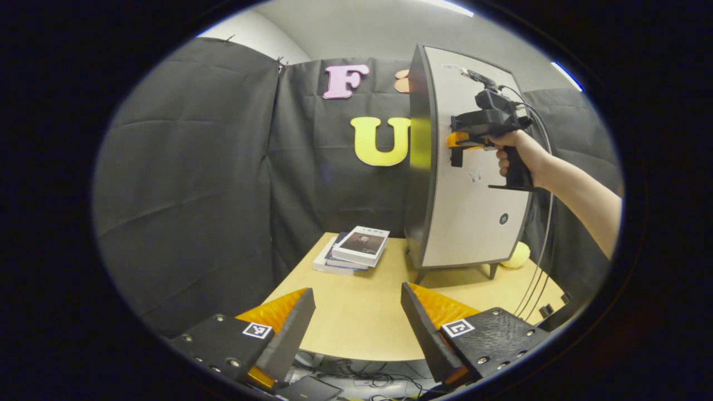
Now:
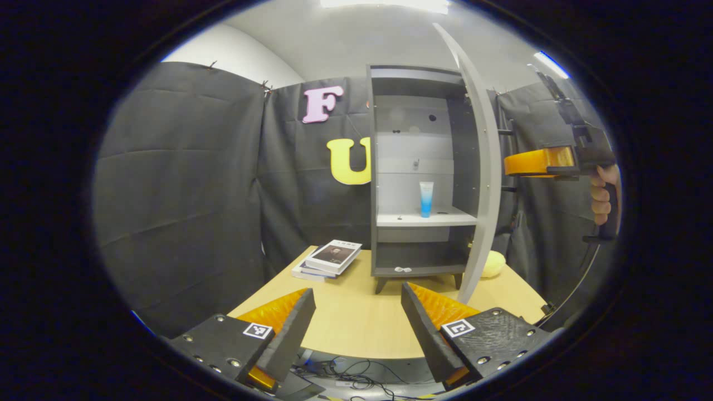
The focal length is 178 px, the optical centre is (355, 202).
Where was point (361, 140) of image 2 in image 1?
[389, 120]
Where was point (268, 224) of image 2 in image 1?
[278, 209]
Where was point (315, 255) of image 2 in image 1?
[342, 244]
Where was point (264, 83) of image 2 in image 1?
[279, 59]
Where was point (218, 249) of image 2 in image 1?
[221, 239]
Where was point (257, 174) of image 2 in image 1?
[267, 151]
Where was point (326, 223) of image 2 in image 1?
[345, 207]
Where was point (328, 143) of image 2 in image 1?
[352, 121]
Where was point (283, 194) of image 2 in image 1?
[297, 175]
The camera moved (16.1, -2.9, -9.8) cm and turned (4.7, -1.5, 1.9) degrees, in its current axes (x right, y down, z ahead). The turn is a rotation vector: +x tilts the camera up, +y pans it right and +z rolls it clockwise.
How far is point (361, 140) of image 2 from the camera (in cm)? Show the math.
Same point in image 1: (389, 120)
Lens distortion: too large to triangulate
Depth by eye ≈ 103.3 cm
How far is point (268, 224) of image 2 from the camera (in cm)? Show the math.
Same point in image 1: (278, 209)
Lens distortion: too large to triangulate
Depth by eye ≈ 112.7 cm
